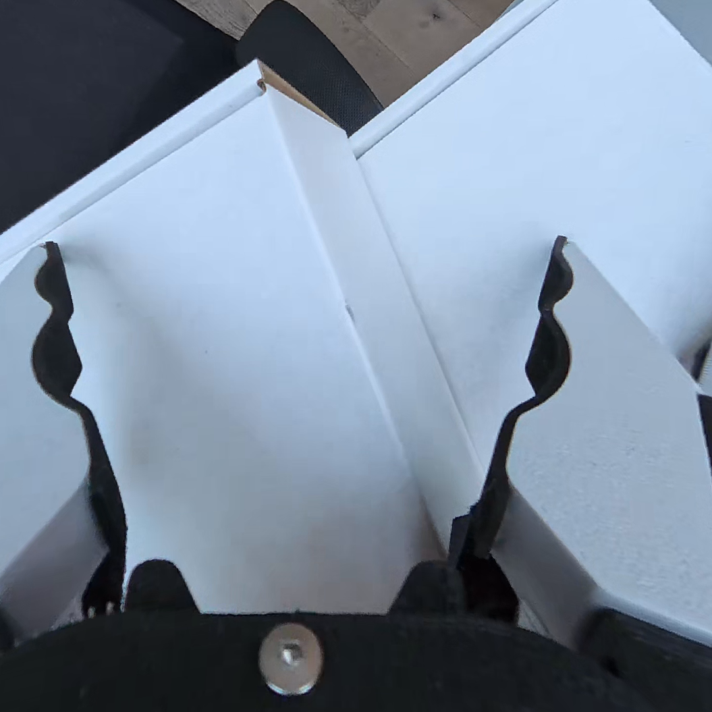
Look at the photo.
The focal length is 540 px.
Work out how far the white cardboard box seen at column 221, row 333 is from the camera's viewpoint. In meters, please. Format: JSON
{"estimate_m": 0.126}

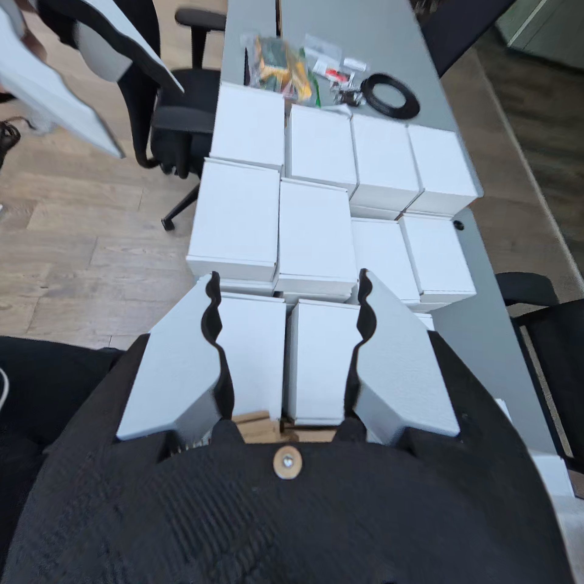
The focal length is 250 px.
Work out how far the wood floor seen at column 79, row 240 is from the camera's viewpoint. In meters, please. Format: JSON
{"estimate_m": 1.190}

